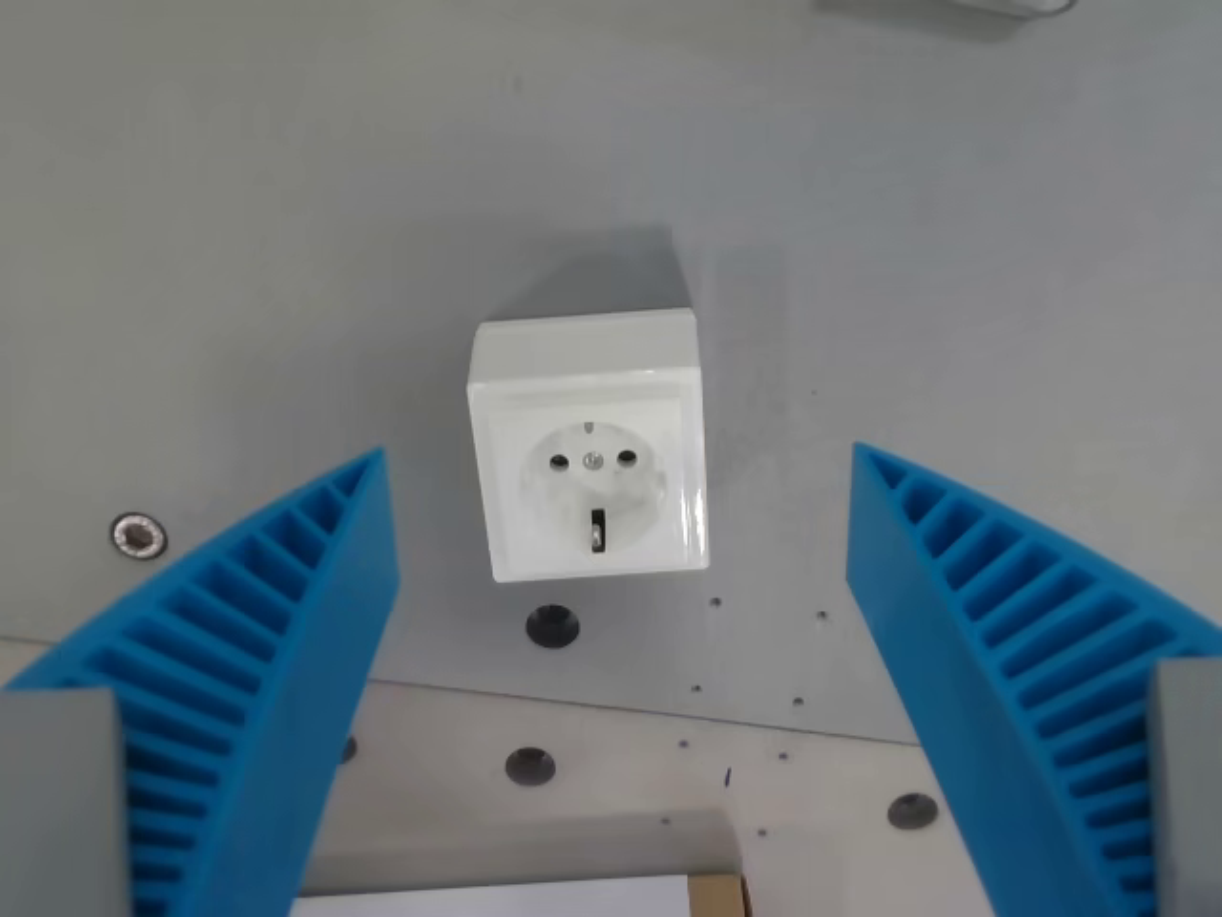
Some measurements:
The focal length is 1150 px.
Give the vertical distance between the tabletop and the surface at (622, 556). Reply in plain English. It's 4.6 cm up.
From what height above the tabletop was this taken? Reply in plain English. The camera is at 32.0 cm.
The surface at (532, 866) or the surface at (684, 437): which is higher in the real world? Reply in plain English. The surface at (684, 437) is higher.
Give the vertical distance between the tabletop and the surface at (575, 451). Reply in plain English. It's 3.1 cm up.
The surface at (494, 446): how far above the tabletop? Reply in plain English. It's 4.6 cm up.
